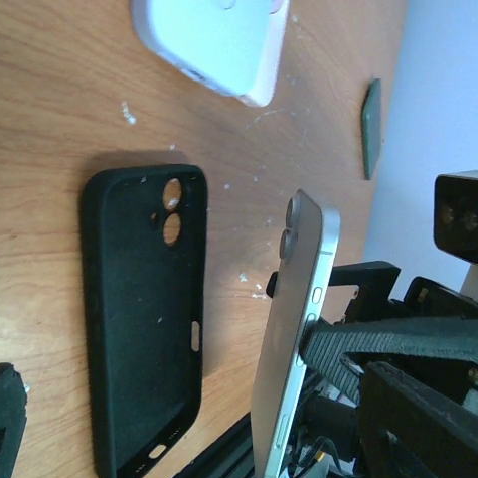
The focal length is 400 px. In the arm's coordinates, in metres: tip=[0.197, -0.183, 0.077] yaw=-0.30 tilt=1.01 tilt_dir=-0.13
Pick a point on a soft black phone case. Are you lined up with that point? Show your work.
Soft black phone case: pixel (142, 282)
Where the gripper would land if lowered straight down: (12, 314)
Gap right in the picture ≈ 0.063 m
Gap up in the picture ≈ -0.009 m (as if seen from straight overhead; perspective puts the point's pixel above the landing spot)
Picture right, in the arm's axes = (cos(yaw), sin(yaw)) = (cos(-0.30), sin(-0.30)) = (0.955, -0.296)
Picture up, in the arm's axes = (-sin(yaw), cos(yaw)) = (0.296, 0.955)
Move = gap right · picture right + gap up · picture up = 0.063 · (0.955, -0.296) + (-0.009) · (0.296, 0.955) = (0.058, -0.027) m
Target = tip + move = (0.197, -0.183) + (0.058, -0.027) = (0.255, -0.210) m
Length of the move = √(0.058² + (-0.027)²) = 0.064 m
Lined up (within 0.02 m)? 0.064 ≥ 0.02, so no
